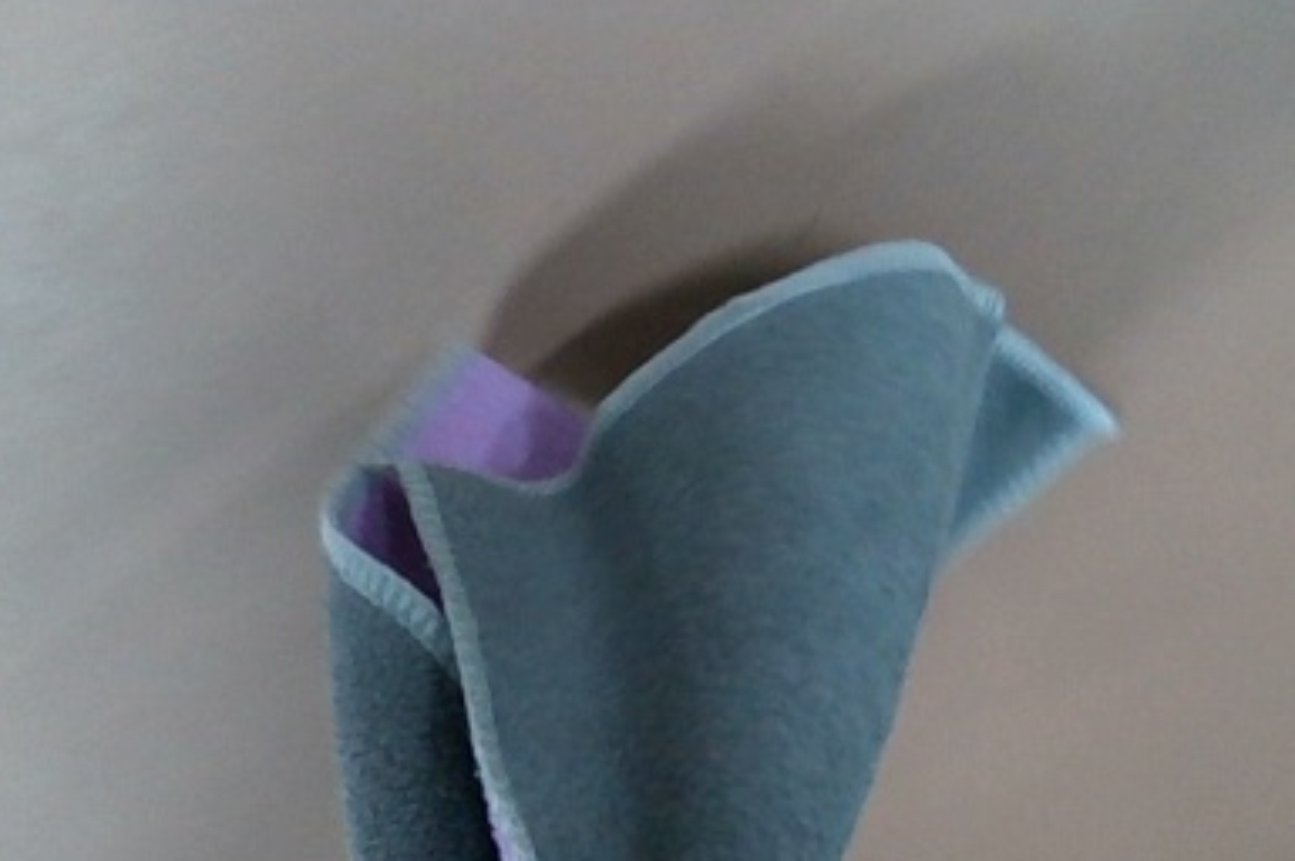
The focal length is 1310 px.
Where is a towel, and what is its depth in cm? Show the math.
Position in the image: (627, 623)
Opposite edges: (326, 508), (863, 801)
Apparent size = √((863 - 326)² + (801 - 508)²) = 612 px
Physical size ≈ 9.4 cm
Depth = focal length · physical size / apparent size = 1310 · 9.4 / 612 = 20.1 cm
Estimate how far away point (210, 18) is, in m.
0.27
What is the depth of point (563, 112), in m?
0.28
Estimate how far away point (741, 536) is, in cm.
19.5
